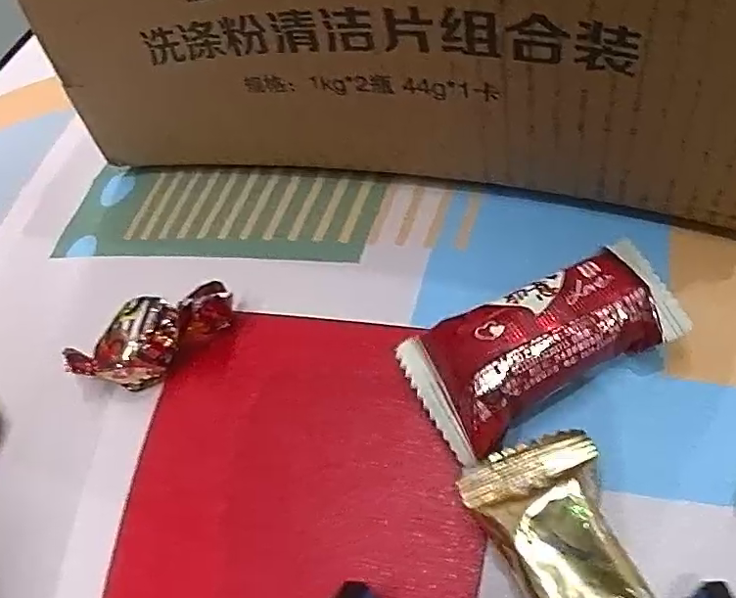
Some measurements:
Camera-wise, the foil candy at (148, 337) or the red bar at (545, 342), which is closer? red bar
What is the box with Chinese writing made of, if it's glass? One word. Cardboard
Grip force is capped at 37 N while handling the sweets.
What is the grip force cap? 37 N
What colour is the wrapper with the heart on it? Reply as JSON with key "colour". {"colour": "red"}
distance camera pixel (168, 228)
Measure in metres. 0.201
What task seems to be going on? Wrapped sweets on a table seem to be getting picked up or sorted.
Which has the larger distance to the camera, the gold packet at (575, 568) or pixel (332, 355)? pixel (332, 355)
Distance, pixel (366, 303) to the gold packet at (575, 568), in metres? 0.087
